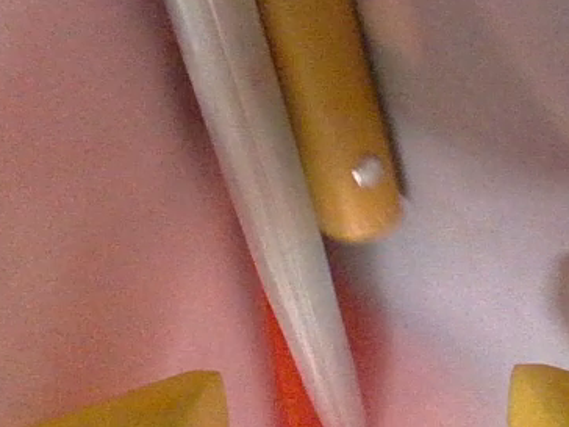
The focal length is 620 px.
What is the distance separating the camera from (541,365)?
0.09 metres

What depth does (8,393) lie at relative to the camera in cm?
9.4

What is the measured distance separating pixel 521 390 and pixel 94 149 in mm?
71

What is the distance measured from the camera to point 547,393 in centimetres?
7.7

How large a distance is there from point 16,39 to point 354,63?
0.05 meters

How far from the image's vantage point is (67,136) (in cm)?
9.3

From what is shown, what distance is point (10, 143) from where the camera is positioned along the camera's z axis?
0.291ft

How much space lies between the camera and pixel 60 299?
0.317ft

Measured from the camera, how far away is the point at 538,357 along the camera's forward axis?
94mm

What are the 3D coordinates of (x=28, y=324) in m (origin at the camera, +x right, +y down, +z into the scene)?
(-0.037, 0.016, 0.094)

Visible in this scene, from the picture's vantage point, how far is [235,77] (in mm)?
86

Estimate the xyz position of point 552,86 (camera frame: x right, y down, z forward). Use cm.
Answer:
(3.4, -1.6, 7.3)

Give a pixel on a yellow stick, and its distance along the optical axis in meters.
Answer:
(297, 27), 0.087 meters

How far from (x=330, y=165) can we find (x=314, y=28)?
0.02 metres
